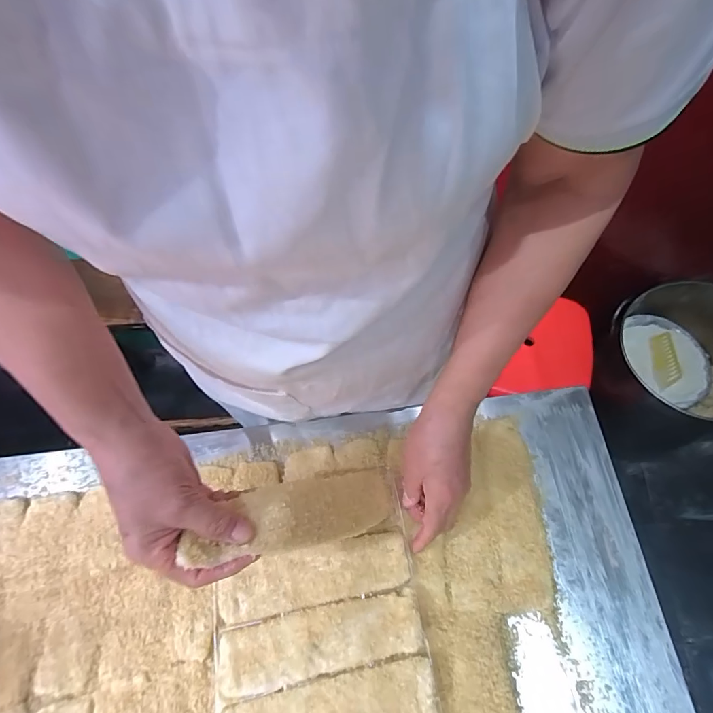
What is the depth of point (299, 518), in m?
0.365
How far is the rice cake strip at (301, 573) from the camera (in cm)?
43.4
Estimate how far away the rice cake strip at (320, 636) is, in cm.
41.1
